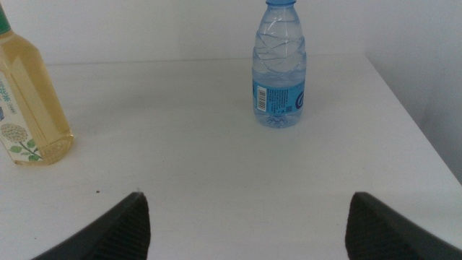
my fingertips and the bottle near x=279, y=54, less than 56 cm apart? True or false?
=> true
